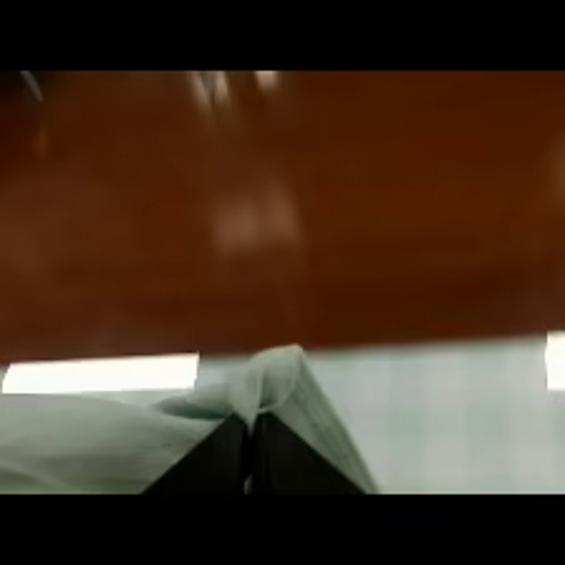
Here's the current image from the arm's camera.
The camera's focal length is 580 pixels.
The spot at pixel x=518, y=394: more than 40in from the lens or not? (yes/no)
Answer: no
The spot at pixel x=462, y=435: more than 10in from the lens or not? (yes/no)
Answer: yes
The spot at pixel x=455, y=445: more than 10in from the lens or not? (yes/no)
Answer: yes
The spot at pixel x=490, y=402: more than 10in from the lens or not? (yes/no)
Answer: yes
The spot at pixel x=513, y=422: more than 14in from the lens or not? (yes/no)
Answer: yes
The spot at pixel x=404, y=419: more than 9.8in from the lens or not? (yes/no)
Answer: yes
